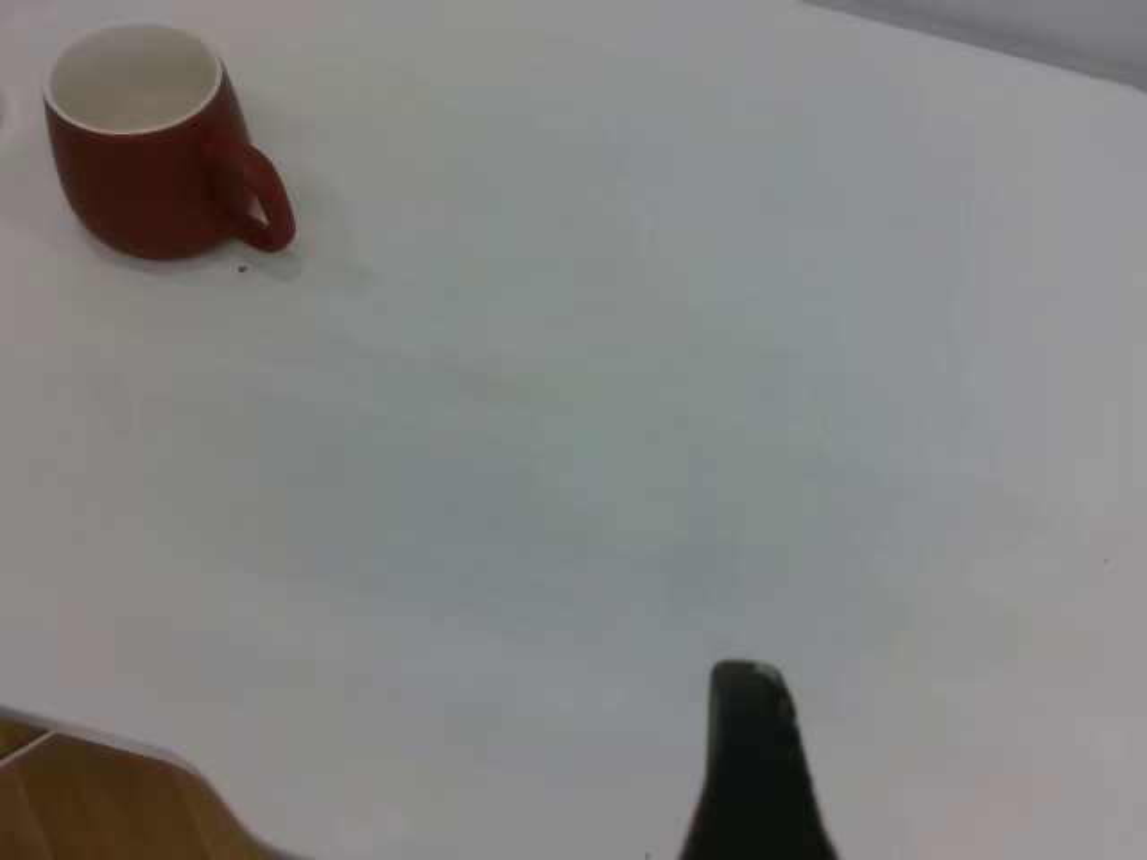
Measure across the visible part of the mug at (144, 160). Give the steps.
Actual span ≈ 9.3 cm
Edge pixels: (69, 198), (241, 113)
Span in the image = sqrt((241 - 69)^2 + (198 - 113)^2) = 192 px
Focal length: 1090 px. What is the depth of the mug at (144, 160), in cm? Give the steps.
Depth = focal length * actual span / span in the image = 1090 * 9.3 / 192 = 52.8 cm
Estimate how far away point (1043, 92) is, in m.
0.697
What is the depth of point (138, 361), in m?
0.537
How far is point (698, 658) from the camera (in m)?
0.484
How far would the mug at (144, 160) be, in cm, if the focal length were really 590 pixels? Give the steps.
Depth = focal length * actual span / span in the image = 590 * 9.3 / 192 = 28.6 cm
